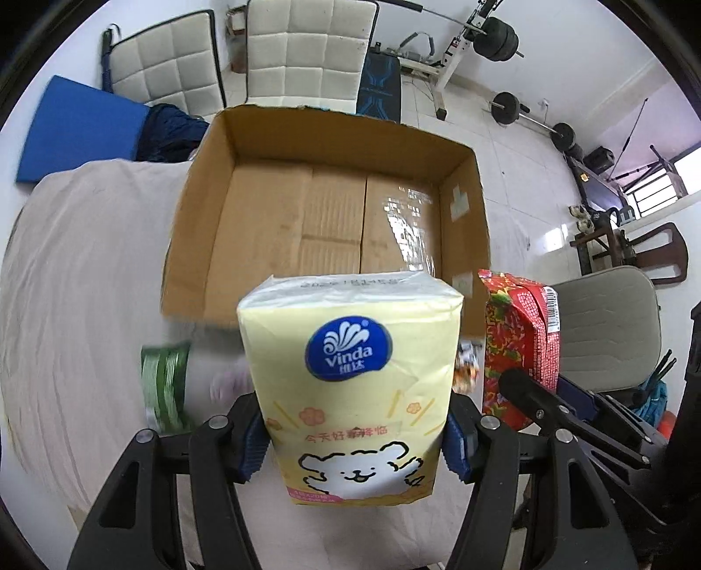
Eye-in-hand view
What is the distance between the camera and the yellow tissue pack at (350, 386), in cm? Return JSON.
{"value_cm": 7.4}

How far off is the open cardboard box at (324, 210) from whoever took this picture, in cm? Return JSON.
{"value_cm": 33.8}

What distance separates pixel (288, 167) from pixel (498, 217), in cm? Return JSON.
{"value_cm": 36.1}

